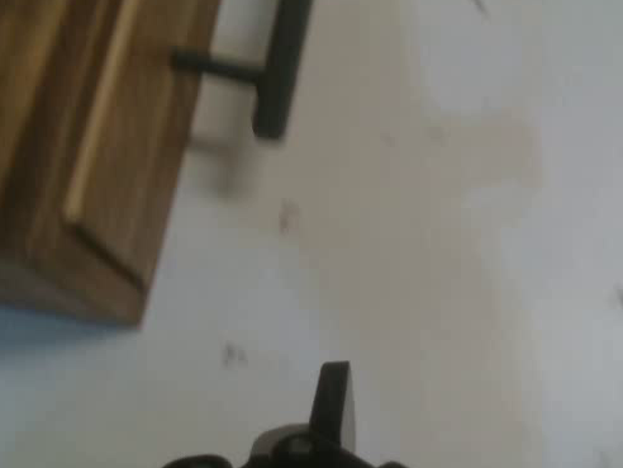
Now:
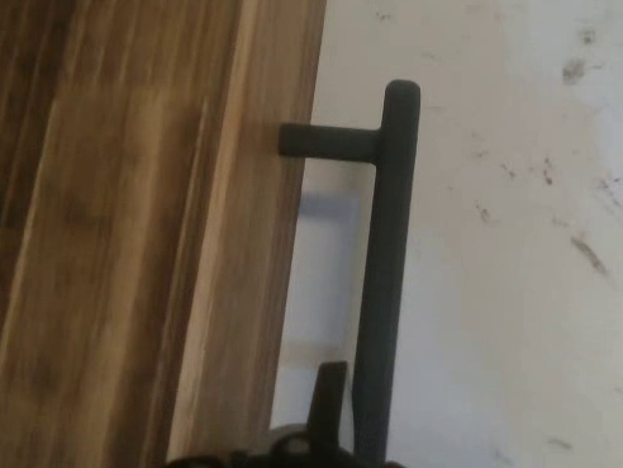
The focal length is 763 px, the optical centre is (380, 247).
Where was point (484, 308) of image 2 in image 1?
[390, 35]
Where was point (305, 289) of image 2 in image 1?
[242, 4]
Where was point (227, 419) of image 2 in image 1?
[176, 15]
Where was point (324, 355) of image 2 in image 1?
[253, 55]
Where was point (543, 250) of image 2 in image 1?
out of view
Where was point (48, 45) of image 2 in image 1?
out of view
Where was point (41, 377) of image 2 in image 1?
out of view
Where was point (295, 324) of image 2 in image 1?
[231, 29]
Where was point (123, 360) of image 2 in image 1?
out of view
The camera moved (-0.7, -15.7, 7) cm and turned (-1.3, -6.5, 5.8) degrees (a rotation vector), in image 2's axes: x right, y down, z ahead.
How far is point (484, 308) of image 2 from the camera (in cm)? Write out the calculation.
Same point in image 1: (390, 35)
Lens distortion: small
With the camera's turn undone = (390, 35) rotated by (1.3, 6.5, -5.8) degrees = (455, 10)
Disparity in y = 10 − 308 = -298 px
Pixels from centre = 10 − 247 = -237 px
Depth = (focal length × move down − pixels from centre × move ahead) ÷ disparity = (763 × (-15.7) − (-237) × 7) ÷ (-298) = (-11979.1 − (-1659)) ÷ (-298) = -10320.1 ÷ (-298) = 34.6 cm
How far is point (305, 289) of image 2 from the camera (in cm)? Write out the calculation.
Same point in image 1: (242, 4)
Lens distortion: small
With the camera's turn undone = (242, 4) rotated by (1.3, 6.5, -5.8) degrees = (305, 0)
Disparity in y = 0 − 289 = -289 px
Pixels from centre = 0 − 247 = -247 px
Depth = (focal length × move down − pixels from centre × move ahead) ÷ disparity = (763 × (-15.7) − (-247) × 7) ÷ (-289) = (-11979.1 − (-1729)) ÷ (-289) = -10250.1 ÷ (-289) = 35.5 cm
